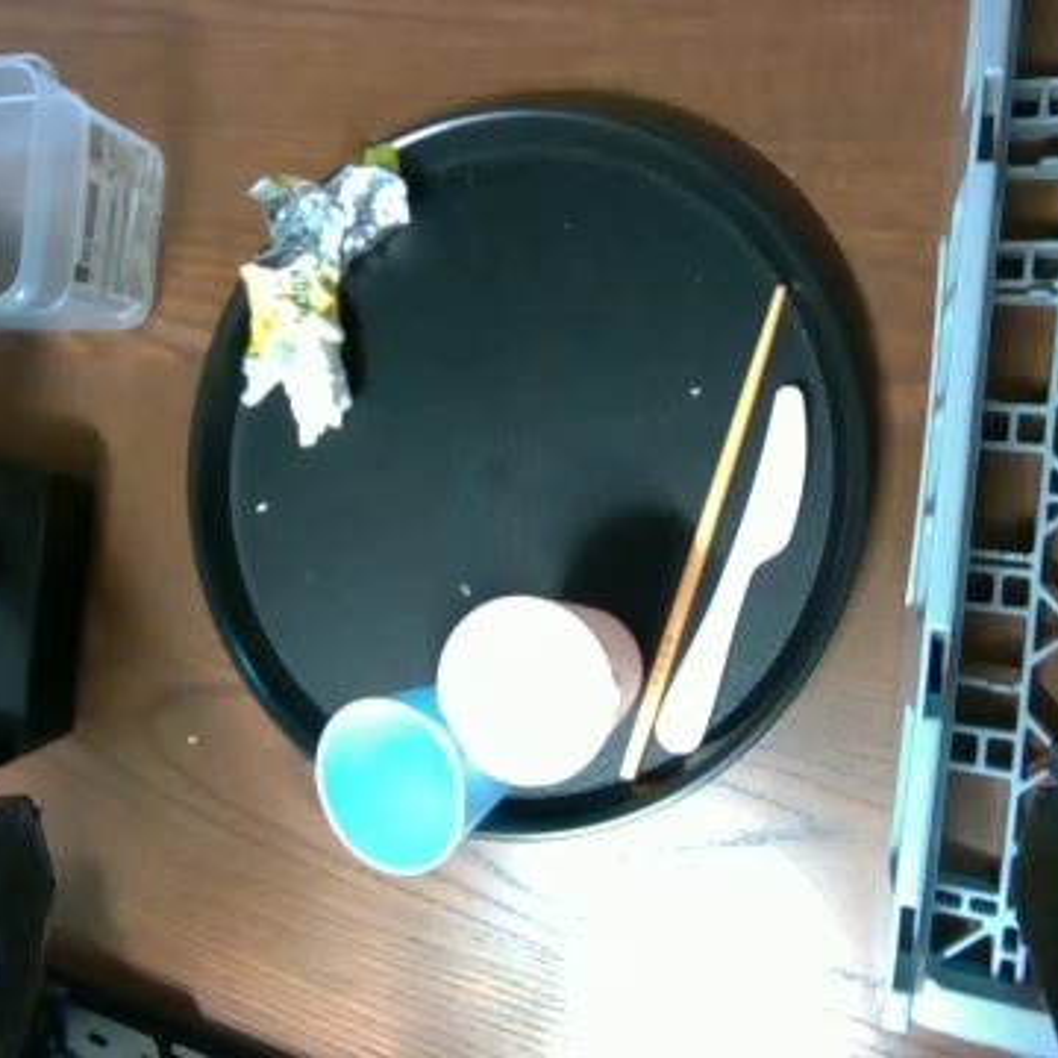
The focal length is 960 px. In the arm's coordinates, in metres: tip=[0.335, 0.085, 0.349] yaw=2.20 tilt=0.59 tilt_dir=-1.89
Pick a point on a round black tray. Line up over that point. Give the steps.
Round black tray: pixel (551, 310)
Spot straight below the gripper: (824, 636)
Offset right in the image ≈ -0.131 m
Offset up in the image ≈ 0.158 m
Image right, in the arm's axes = (cos(yaw), sin(yaw)) = (cos(2.20), sin(2.20)) = (-0.589, 0.808)
Image up, in the arm's axes = (-sin(yaw), cos(yaw)) = (-0.808, -0.589)
Move = offset right × image right + offset up × image up = -0.131 × (-0.589, 0.808) + 0.158 × (-0.808, -0.589) = (-0.051, -0.199) m
Goal = tip + move = (0.335, 0.085) + (-0.051, -0.199) = (0.284, -0.114) m
Distance to move = √((-0.051)² + (-0.199)²) = 0.205 m
Already lined up (within 0.02 m)? 0.205 ≥ 0.02, so no
